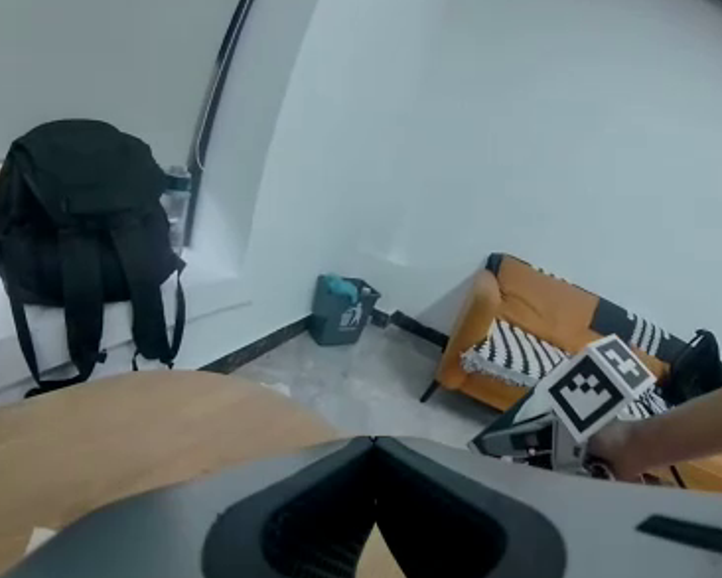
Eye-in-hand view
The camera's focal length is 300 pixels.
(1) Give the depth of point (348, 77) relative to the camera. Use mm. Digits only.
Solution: 840
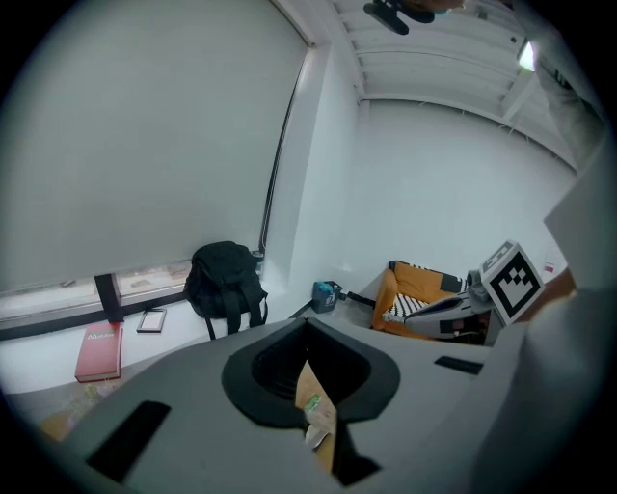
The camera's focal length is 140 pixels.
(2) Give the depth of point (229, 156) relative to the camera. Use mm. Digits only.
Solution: 606
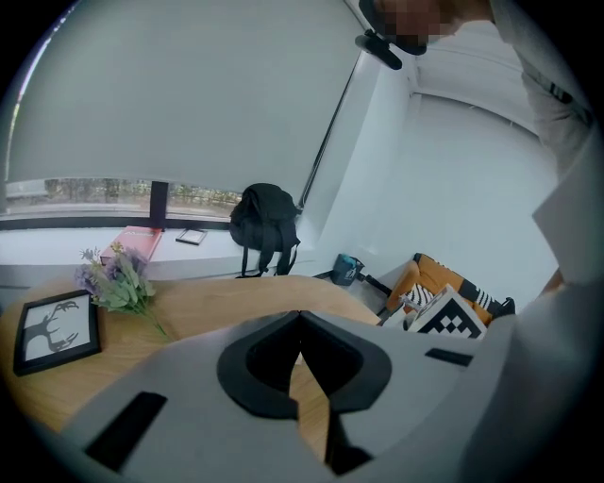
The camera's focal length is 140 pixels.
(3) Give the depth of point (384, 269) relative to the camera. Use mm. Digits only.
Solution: 1566
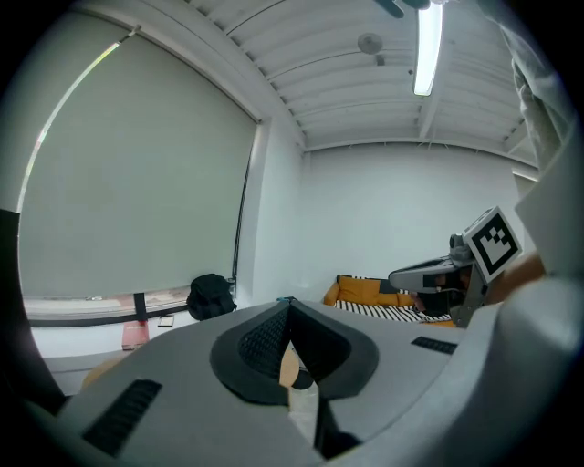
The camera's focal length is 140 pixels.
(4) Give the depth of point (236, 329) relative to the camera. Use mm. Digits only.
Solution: 64
